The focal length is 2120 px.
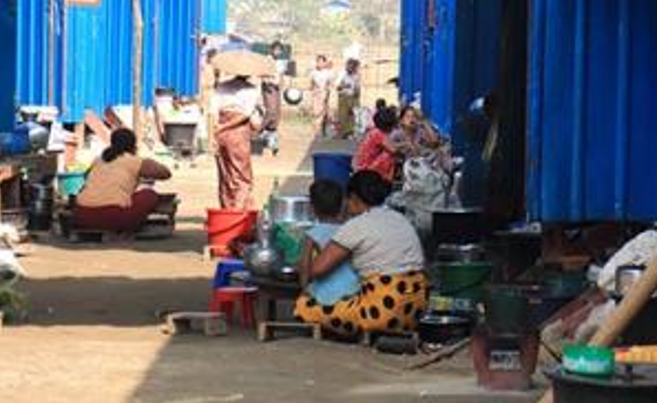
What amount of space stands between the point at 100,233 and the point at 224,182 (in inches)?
53.8

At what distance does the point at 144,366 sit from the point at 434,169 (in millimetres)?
5704

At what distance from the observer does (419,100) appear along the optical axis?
31.4m

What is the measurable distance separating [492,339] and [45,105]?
35.4 feet

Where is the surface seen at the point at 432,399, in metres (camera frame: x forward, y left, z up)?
(9.91, -0.49, -0.93)

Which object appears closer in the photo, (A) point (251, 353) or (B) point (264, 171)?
(A) point (251, 353)

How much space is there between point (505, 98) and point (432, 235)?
4.37 feet

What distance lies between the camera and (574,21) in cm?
1051

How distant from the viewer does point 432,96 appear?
24.8 m

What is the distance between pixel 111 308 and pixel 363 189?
2.45 meters

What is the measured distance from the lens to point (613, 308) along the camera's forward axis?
8.65m

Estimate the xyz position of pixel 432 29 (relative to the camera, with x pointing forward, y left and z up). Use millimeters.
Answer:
(26080, -1282, 2115)

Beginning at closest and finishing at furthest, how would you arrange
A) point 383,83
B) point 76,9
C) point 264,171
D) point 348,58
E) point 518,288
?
1. point 518,288
2. point 76,9
3. point 264,171
4. point 348,58
5. point 383,83

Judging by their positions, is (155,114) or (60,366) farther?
(155,114)

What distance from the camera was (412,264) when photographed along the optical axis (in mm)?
11932

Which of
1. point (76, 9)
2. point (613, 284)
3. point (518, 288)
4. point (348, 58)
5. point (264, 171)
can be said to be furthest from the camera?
point (348, 58)

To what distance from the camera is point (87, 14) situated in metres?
23.8

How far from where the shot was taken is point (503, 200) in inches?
577

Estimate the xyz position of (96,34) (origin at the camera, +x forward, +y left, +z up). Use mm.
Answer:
(24855, 2728, 1962)

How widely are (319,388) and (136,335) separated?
2300 millimetres

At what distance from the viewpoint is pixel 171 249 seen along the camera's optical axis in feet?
58.9

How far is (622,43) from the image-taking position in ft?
34.4

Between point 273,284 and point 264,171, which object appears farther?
point 264,171
